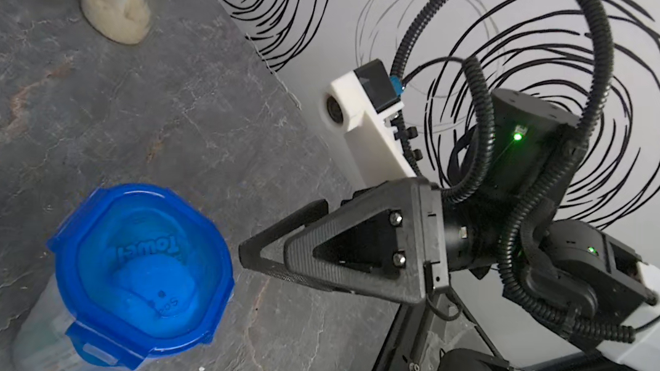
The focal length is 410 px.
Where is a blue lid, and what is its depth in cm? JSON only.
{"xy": [143, 259], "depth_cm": 20.4}
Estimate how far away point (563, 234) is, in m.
0.30
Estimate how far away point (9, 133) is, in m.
0.33
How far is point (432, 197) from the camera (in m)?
0.24
